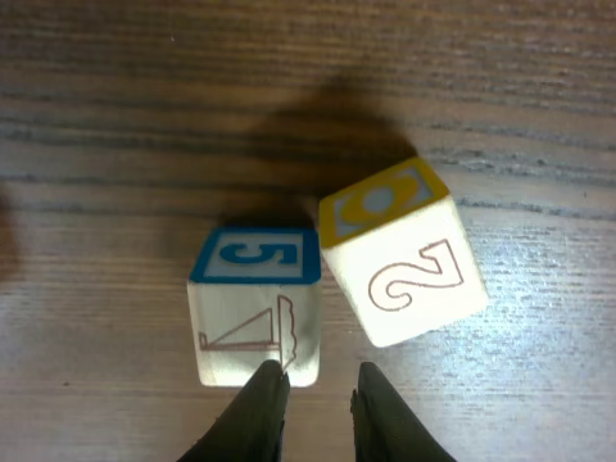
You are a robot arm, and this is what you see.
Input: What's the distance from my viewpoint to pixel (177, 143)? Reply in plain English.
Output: Seen from the camera, pixel (177, 143) lies at a depth of 10.9 cm.
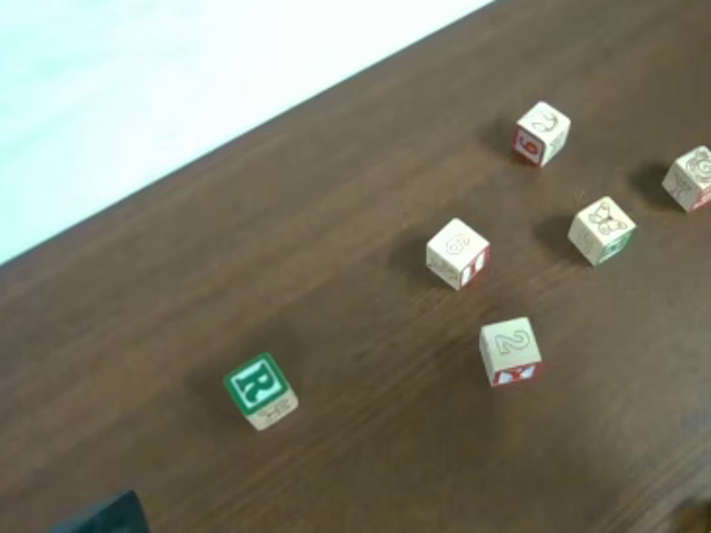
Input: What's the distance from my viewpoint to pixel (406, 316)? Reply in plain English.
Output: Seen from the camera, pixel (406, 316) lies at a depth of 42.9 cm.
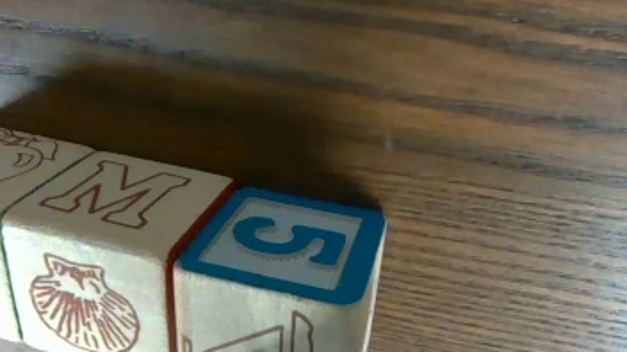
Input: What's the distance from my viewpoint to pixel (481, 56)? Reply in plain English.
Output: Seen from the camera, pixel (481, 56) lies at a depth of 9.4 cm.
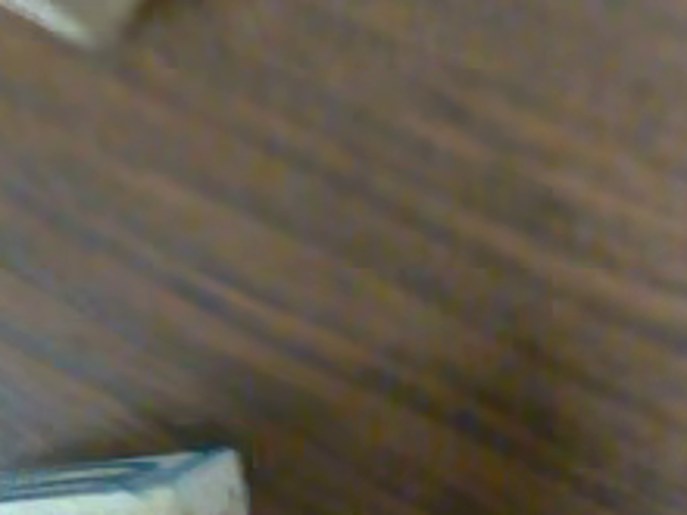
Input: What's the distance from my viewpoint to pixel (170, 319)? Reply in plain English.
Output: Seen from the camera, pixel (170, 319) lies at a depth of 11.2 cm.
